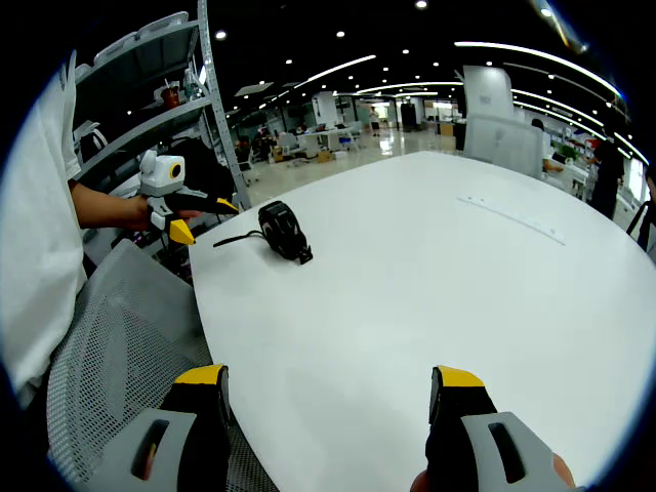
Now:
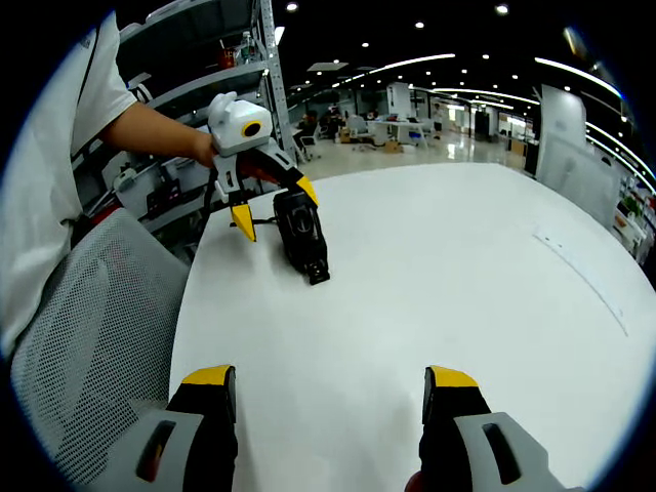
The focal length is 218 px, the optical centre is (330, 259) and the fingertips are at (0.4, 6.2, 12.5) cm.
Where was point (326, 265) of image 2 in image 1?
[308, 248]
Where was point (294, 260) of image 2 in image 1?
[285, 252]
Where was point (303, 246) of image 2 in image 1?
[291, 239]
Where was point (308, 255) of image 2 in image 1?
[295, 245]
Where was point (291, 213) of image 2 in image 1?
[278, 217]
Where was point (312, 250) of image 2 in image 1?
[297, 241]
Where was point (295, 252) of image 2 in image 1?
[285, 245]
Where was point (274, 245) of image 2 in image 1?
[262, 249]
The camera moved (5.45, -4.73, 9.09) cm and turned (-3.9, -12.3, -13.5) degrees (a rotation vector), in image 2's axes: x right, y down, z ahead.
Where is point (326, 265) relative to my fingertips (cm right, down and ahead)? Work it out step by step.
Same point in image 1: (308, 248)
Lens distortion: small
With the camera's turn undone = (308, 248) rotated by (3.9, 12.3, 13.5) degrees = (360, 234)
Disparity in x = 360 - 326 = 34 px
Pixels from centre = 360 - 330 = 30 px
Depth = (focal length * move right - pixels from centre * move ahead) / disparity = (218 * 5.45 - 30 * 9.09) / 34 = (1188.1 - 272.7) / 34 = 915.4 / 34 = 26.9 cm
Right of the camera = (x - centre x) * depth / focal length = (326 - 330) * 26.9 / 218 = -0.5 cm
Down from the camera = (y - centre y) * depth / focal length = (265 - 259) * 26.9 / 218 = 0.7 cm
Offset = (right, down, depth) - fingertips = (-0.5, 0.7, 26.9) - (0.4, 6.2, 12.5) = (-0.9, -5.5, 14.4) cm
Is that point where the fingertips would close? no
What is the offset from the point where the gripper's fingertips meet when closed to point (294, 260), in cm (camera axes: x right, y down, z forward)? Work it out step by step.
Same point in image 1: (285, 252)
Lens distortion: small
With the camera's turn undone = (285, 252) rotated by (3.9, 12.3, 13.5) degrees = (336, 233)
Disparity in x = 336 - 294 = 42 px
Pixels from centre = 336 - 330 = 6 px
Depth = (focal length * move right - pixels from centre * move ahead) / disparity = (218 * 5.45 - 6 * 9.09) / 42 = (1188.1 - 54.54) / 42 = 1133.56 / 42 = 27.0 cm
Right of the camera = (x - centre x) * depth / focal length = (294 - 330) * 27.0 / 218 = -4.5 cm
Down from the camera = (y - centre y) * depth / focal length = (260 - 259) * 27.0 / 218 = 0.1 cm
Offset = (right, down, depth) - fingertips = (-4.5, 0.1, 27.0) - (0.4, 6.2, 12.5) = (-4.9, -6.1, 14.5) cm
Is that point where the fingertips would close? no
